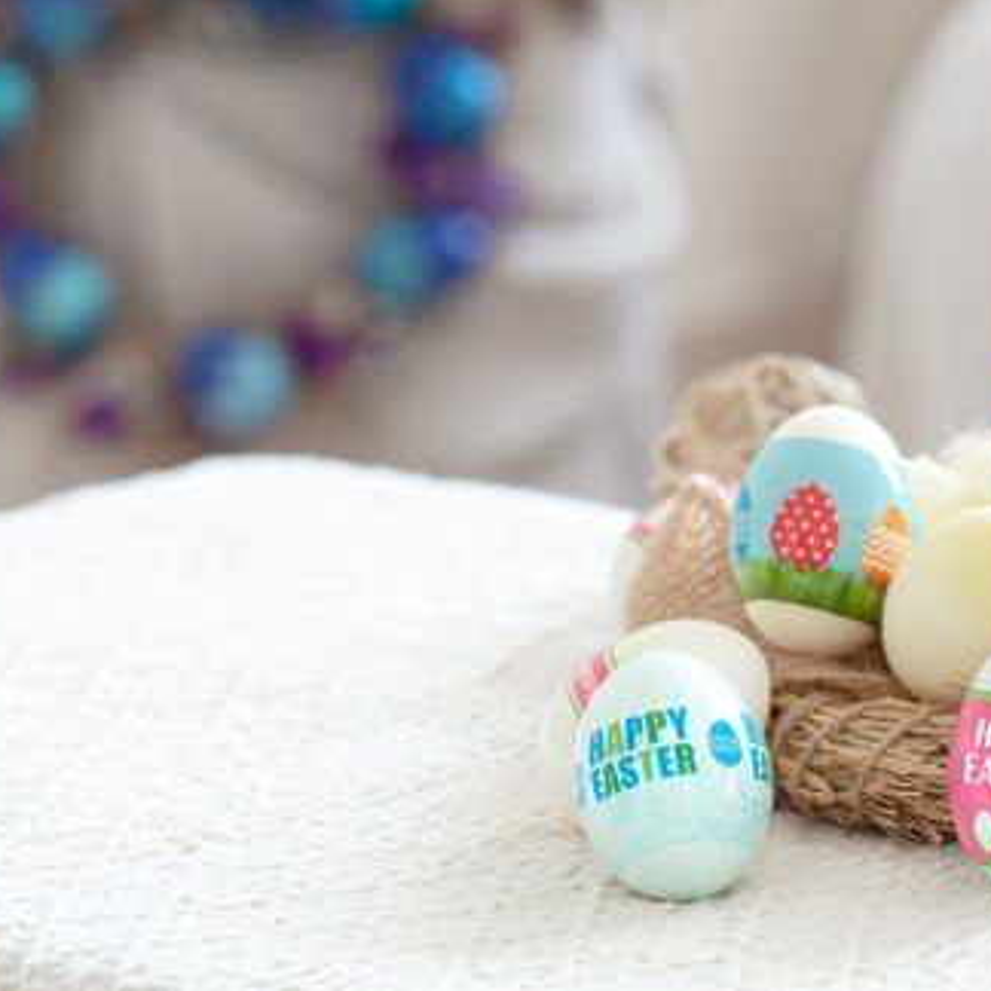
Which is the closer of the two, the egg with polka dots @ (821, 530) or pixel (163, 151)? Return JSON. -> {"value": "egg with polka dots @ (821, 530)"}
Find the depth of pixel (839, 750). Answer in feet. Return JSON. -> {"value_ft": 3.2}
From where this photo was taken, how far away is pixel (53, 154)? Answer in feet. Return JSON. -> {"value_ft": 6.0}
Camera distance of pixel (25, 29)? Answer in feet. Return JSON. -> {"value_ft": 5.8}
